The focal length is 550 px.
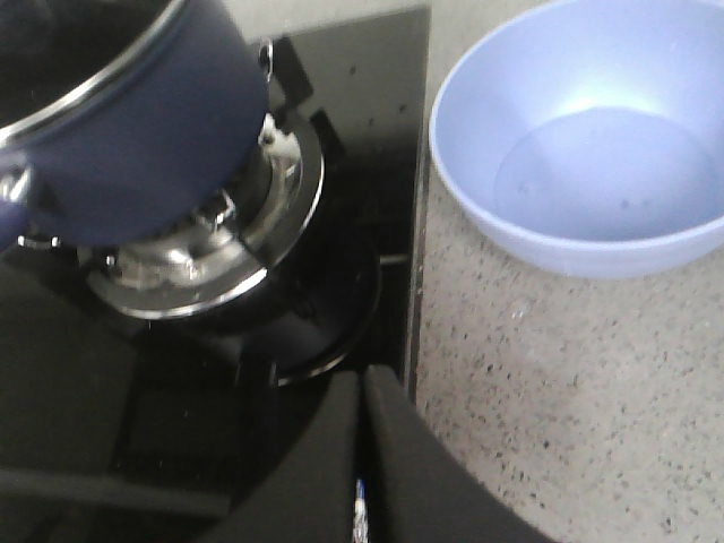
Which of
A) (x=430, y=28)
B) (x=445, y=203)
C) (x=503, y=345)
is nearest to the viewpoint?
(x=503, y=345)

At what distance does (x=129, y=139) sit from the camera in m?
0.24

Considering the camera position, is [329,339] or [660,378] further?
[329,339]

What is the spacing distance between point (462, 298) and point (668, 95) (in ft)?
0.51

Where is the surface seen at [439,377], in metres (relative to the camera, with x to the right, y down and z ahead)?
(0.036, 0.058, 0.274)

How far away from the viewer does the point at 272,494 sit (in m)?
0.07

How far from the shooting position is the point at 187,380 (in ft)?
1.02

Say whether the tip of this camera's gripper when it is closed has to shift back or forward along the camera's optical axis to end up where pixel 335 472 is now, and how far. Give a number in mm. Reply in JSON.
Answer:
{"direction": "back", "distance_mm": 41}

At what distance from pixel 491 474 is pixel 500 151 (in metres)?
0.17

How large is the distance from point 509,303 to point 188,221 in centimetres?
18.5

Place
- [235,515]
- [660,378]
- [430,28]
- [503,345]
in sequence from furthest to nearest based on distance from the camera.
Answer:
1. [430,28]
2. [503,345]
3. [660,378]
4. [235,515]

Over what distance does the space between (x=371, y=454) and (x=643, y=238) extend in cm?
22.9

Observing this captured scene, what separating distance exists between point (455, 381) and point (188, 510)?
0.14m

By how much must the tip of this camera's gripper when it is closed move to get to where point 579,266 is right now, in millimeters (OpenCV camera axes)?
(86, -29, 108)

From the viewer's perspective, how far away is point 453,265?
30.4 centimetres

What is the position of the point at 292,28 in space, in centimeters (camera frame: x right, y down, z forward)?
(-6.2, -19.4, 46.9)

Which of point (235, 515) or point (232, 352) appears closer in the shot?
point (235, 515)

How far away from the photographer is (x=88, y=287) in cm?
37.2

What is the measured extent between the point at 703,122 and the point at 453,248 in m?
0.14

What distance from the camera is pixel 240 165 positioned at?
293mm

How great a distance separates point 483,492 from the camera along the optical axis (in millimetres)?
71

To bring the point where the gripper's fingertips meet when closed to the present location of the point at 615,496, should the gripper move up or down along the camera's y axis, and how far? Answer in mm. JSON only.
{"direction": "down", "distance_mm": 64}

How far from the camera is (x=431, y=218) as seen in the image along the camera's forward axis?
0.33 metres

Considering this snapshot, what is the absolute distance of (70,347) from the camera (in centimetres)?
35.0

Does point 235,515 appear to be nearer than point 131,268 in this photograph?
Yes

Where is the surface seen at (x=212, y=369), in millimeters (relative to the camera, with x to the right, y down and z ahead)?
(-86, 61, 310)

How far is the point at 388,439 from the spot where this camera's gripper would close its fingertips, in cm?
3.3
